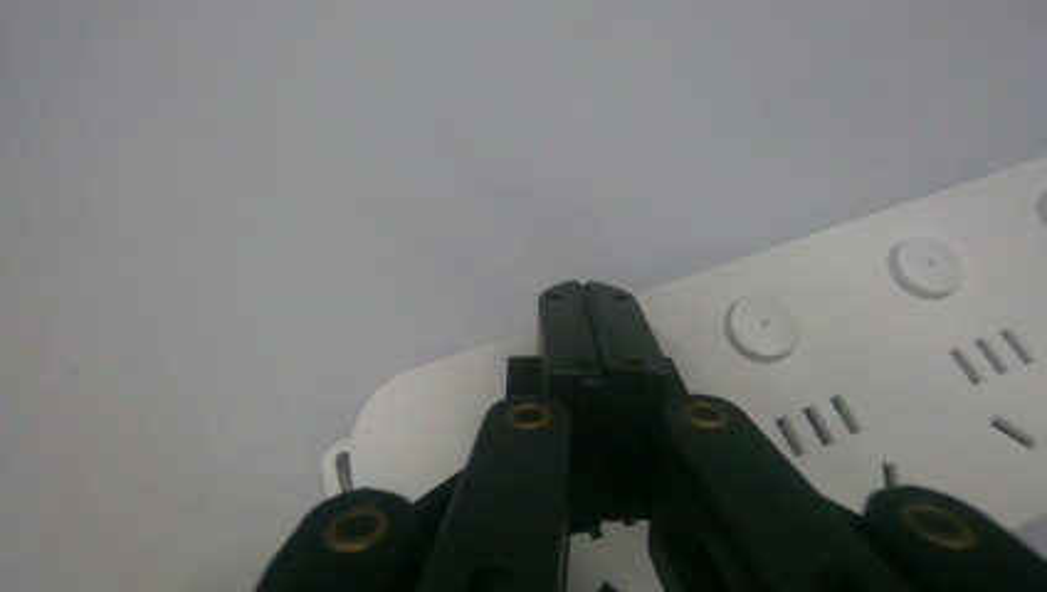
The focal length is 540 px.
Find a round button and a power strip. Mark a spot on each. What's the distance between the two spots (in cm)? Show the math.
Round button: pixel (761, 324), depth ≈ 11.1 cm
Power strip: pixel (867, 331), depth ≈ 11.2 cm
Gap in the image plane ≈ 2.3 cm
Depth gap = 11.2 − 11.1 = 0.1 cm
Total distance = √(gap in the image plane² + depth gap²) = √(2.3² + 0.1²) = 2.3 cm
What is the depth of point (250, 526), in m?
0.124
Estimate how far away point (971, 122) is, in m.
0.178
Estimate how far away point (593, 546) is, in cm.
7.7
